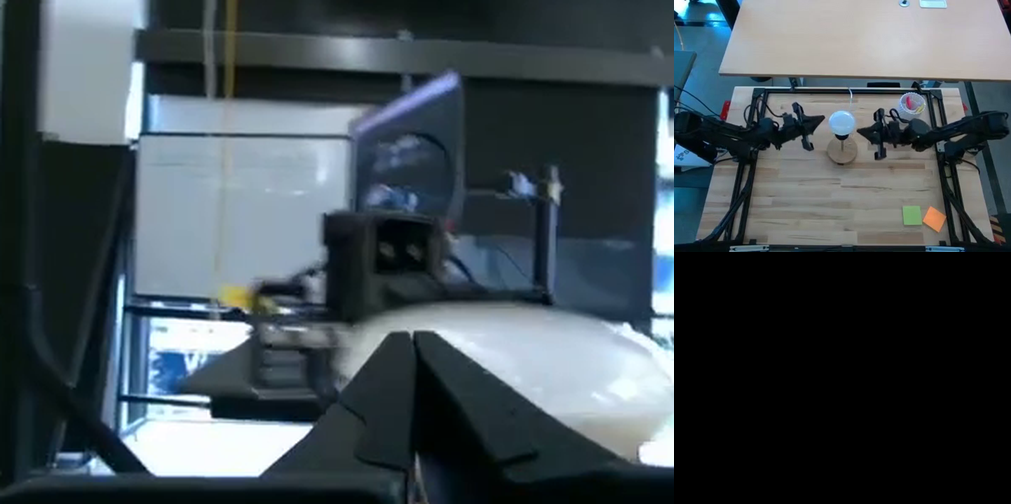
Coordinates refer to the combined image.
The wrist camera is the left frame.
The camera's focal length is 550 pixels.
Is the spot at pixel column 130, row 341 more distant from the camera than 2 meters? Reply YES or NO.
YES

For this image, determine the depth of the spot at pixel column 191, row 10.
Around 3.22 meters

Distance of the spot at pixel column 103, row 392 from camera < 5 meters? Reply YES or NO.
YES

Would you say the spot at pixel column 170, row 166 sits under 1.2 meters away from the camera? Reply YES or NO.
NO

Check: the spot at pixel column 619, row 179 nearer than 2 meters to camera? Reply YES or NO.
NO

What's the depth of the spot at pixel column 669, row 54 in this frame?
Around 3.10 meters

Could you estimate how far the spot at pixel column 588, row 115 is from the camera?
Around 3.16 meters

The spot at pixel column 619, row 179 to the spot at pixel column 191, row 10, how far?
Around 2.68 meters

